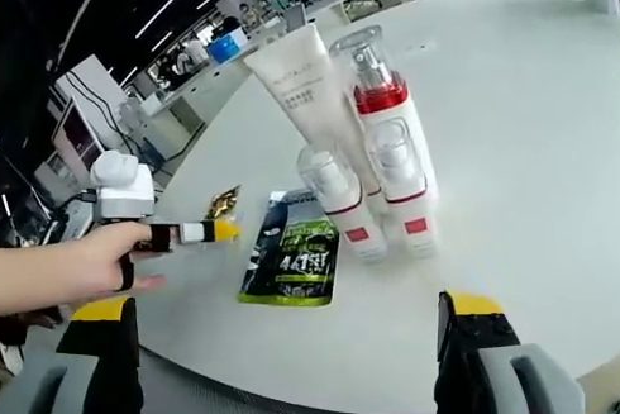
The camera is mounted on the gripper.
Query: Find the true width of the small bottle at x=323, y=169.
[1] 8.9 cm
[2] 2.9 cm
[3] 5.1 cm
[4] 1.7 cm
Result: [2] 2.9 cm
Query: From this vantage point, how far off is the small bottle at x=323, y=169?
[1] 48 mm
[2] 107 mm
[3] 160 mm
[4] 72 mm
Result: [3] 160 mm
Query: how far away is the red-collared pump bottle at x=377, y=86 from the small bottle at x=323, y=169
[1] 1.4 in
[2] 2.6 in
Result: [2] 2.6 in
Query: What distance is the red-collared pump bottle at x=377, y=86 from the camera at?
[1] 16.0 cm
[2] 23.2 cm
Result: [1] 16.0 cm
